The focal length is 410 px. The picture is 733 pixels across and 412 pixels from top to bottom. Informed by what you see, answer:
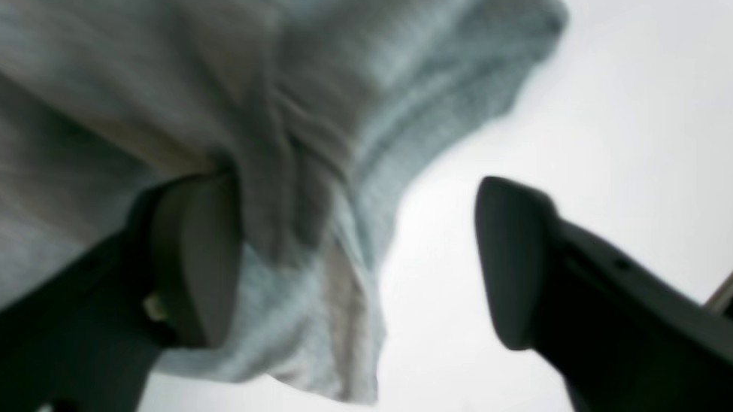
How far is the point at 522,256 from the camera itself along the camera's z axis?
0.083 metres

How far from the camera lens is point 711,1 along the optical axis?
0.707 feet

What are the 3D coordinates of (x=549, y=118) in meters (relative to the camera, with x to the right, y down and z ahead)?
(0.090, -0.043, 0.206)

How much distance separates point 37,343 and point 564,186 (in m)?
0.235

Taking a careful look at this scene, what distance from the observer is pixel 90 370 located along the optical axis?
0.062 m

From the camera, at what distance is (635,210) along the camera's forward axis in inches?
10.15

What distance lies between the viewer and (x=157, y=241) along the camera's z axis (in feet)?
0.236

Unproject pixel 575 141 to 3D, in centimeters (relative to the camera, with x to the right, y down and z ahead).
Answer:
(10.9, -3.3, 21.9)

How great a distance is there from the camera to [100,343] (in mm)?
64

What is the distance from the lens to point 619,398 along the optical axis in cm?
6.3

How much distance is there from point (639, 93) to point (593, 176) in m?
0.047

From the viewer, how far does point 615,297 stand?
0.207 feet

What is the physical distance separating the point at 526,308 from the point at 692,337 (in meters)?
0.030

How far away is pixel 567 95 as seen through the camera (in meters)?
0.205

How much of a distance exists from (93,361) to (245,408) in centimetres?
15.3

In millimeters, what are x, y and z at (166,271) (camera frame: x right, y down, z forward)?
(-36, 12, 73)
